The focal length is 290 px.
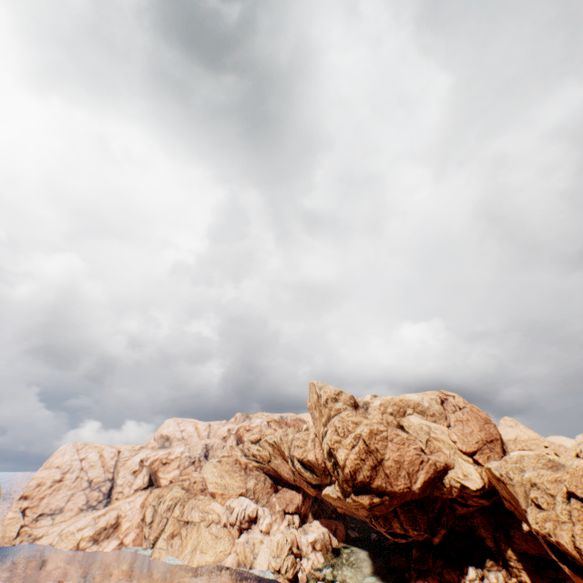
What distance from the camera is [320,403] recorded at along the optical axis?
77.6 metres

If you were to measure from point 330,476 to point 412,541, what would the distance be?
2616 cm

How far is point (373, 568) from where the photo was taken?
71938 mm

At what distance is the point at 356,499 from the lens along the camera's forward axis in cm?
5941

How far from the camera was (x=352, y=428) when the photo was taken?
6531cm

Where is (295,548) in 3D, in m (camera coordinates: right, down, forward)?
(1.06, 66.38, 75.19)

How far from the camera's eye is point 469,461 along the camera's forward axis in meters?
63.4

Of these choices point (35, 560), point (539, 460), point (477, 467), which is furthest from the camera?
point (35, 560)

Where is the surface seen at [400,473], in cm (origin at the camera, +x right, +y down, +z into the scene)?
(2171, 3624, 5812)

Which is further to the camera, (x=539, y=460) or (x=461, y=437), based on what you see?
(x=461, y=437)

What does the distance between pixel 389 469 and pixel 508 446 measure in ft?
132

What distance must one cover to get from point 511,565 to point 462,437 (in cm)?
2699

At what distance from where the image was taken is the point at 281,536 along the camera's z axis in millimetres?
73500

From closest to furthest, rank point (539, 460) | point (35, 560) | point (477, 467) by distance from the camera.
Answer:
point (539, 460) → point (477, 467) → point (35, 560)

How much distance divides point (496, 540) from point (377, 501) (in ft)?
104

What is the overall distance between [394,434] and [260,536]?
4996cm

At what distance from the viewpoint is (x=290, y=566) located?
68.8 meters

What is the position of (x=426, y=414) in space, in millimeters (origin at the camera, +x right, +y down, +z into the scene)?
(34921, 31864, 75250)

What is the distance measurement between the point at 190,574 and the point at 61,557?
37.8m

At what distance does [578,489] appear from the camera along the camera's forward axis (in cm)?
3831

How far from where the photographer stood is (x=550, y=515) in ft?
134

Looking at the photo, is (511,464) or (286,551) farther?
(286,551)

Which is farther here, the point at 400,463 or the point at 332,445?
the point at 332,445
